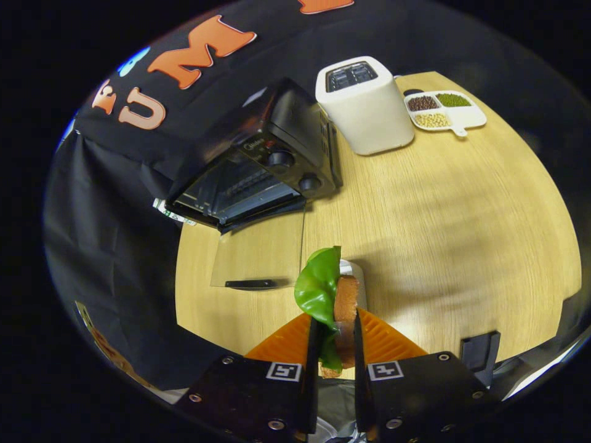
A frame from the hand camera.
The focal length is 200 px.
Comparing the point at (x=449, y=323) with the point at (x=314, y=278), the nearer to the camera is the point at (x=314, y=278).
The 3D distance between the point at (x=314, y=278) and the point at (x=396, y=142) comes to 30.3 centimeters.
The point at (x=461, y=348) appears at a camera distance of 14.1 centimeters.
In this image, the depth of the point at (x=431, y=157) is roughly 26.7 centimeters.
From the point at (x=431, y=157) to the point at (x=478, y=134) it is 12.3 centimeters.
